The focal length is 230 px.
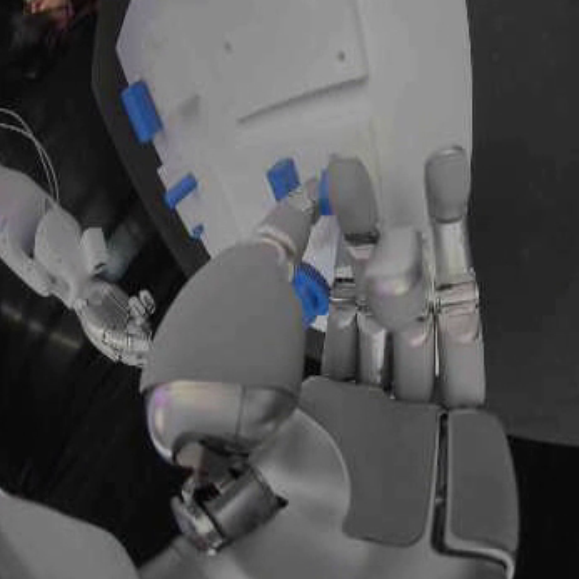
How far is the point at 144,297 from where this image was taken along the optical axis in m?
0.310

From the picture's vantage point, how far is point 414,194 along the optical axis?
4.31 inches

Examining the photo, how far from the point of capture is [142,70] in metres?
0.185

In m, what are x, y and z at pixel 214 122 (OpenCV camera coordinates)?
(-0.070, -0.114, 0.170)

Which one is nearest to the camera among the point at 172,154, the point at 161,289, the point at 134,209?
the point at 172,154

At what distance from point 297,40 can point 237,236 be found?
7.68 inches

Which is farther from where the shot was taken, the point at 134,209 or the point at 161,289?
the point at 161,289

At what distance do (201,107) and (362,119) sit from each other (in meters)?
0.152

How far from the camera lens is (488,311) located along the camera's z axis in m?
0.126

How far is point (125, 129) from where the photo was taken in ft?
1.097

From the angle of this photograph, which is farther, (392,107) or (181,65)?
(181,65)

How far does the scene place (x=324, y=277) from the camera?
212 mm

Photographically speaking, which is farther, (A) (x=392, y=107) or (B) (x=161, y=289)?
(B) (x=161, y=289)

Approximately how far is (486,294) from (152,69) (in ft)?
1.052

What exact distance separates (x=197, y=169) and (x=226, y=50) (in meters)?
0.119

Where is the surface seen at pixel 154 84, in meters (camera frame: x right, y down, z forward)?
(-0.161, -0.176, 0.186)

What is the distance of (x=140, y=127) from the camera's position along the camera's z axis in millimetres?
208

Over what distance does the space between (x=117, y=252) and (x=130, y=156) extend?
2.178 ft

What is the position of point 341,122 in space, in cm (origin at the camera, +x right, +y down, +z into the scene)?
(2.7, -7.3, 10.6)

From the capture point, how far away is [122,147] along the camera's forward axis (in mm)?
407

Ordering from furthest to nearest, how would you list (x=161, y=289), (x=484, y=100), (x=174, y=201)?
(x=161, y=289) → (x=174, y=201) → (x=484, y=100)

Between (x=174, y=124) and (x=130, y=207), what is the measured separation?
0.905 metres

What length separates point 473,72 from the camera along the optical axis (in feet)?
0.185
